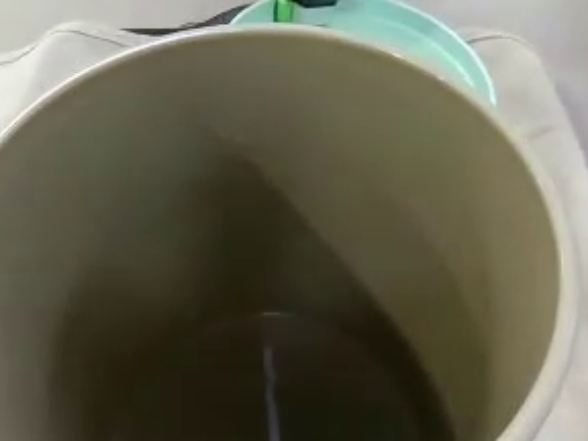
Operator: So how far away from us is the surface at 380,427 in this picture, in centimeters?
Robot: 17.5 cm.
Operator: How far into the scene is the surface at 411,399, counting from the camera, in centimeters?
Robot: 16.6 cm.
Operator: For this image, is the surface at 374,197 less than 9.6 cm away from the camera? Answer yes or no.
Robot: No.
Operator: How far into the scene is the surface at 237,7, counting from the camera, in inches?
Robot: 19.0 in.
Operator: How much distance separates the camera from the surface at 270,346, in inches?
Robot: 7.1 in.
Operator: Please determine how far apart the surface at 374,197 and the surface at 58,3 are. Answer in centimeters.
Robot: 41.4 cm.
